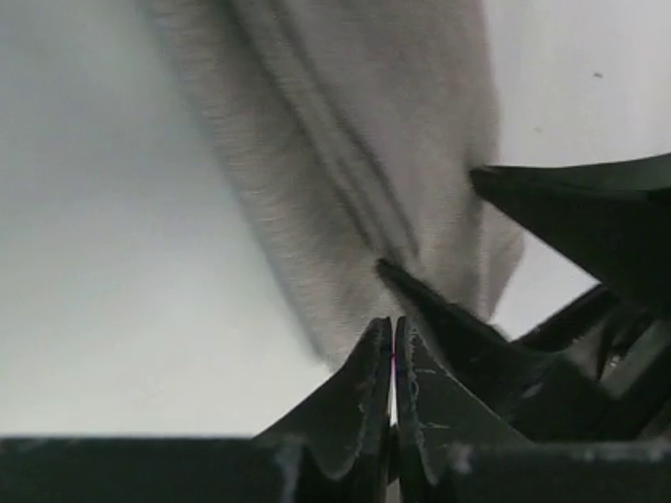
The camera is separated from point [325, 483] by 4.0 centimetres.
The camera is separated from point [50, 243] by 14.6 centimetres.
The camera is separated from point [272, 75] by 15.7 centimetres.
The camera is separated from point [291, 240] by 18.3 centimetres.
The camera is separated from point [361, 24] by 16.3 centimetres.
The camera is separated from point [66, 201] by 14.5 centimetres.
